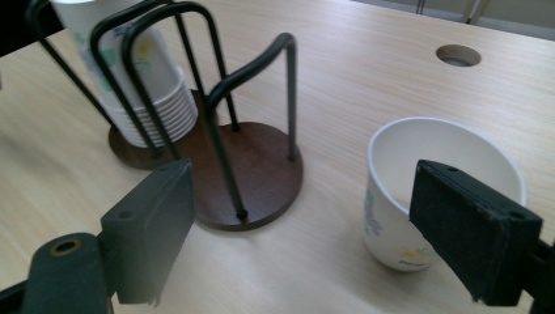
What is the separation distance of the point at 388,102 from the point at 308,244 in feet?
0.57

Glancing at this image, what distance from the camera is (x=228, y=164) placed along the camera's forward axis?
0.513ft

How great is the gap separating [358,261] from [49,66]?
466mm

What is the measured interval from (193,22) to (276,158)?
32.1 cm

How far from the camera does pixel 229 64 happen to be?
14.17 inches

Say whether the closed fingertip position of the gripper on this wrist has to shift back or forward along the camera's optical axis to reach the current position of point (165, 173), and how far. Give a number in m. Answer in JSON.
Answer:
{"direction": "back", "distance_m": 0.026}

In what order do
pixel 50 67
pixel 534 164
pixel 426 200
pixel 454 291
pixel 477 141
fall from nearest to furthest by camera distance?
pixel 426 200 → pixel 477 141 → pixel 454 291 → pixel 534 164 → pixel 50 67

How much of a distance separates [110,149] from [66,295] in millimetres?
265

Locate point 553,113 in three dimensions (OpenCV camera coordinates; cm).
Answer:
(26.0, -4.1, 26.6)

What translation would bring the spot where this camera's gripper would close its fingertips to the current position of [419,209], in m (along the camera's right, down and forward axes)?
(0.038, 0.011, -0.020)

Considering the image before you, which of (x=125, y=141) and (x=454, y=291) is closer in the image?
(x=454, y=291)

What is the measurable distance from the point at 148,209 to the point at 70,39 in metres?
0.51

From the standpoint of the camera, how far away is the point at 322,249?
20.0 cm

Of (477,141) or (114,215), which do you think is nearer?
(114,215)

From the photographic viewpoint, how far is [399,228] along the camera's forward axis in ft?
0.46

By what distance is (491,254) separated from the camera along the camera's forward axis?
6.4 cm

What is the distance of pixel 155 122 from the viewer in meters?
0.19

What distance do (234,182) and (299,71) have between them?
21.2 cm

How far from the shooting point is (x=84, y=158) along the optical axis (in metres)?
0.27

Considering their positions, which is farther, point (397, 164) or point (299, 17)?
point (299, 17)

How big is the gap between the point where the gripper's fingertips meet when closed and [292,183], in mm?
113

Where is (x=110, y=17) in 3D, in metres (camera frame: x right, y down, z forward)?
(-0.099, -0.083, 0.168)

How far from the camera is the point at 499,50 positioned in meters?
0.34

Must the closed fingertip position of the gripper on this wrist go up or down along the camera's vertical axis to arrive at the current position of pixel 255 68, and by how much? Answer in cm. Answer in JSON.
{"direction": "up", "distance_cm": 4.5}

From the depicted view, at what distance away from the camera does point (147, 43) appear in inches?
8.07

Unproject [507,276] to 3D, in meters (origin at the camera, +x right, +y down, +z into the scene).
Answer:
(0.052, 0.027, 0.064)

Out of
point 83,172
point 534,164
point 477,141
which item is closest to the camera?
point 477,141
